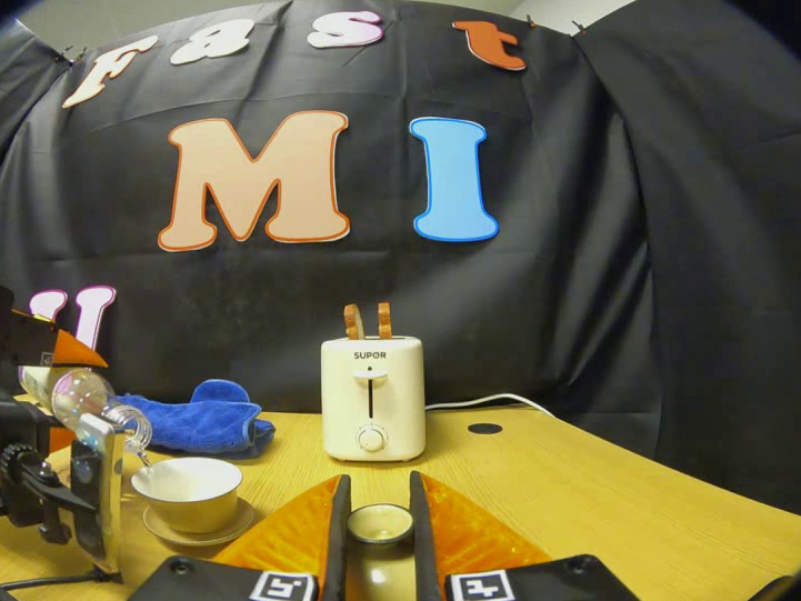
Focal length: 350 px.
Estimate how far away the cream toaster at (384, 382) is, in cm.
42.8
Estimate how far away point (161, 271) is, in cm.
60.9
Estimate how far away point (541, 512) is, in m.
0.251
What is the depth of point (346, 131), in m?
0.620
